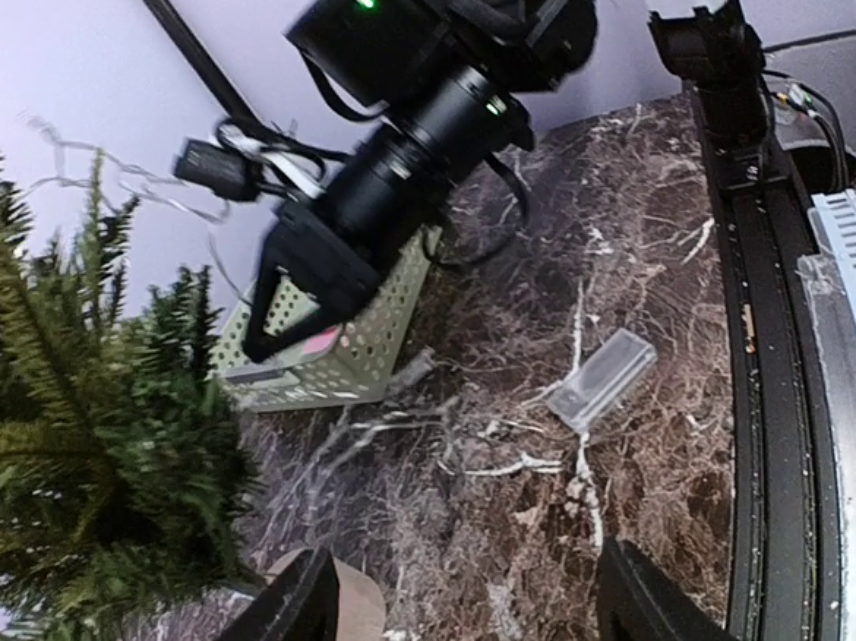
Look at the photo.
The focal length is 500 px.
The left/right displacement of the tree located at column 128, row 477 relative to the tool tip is 12 cm left.
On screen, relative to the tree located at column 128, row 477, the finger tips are lower.
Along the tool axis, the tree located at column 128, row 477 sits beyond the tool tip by 4 cm.
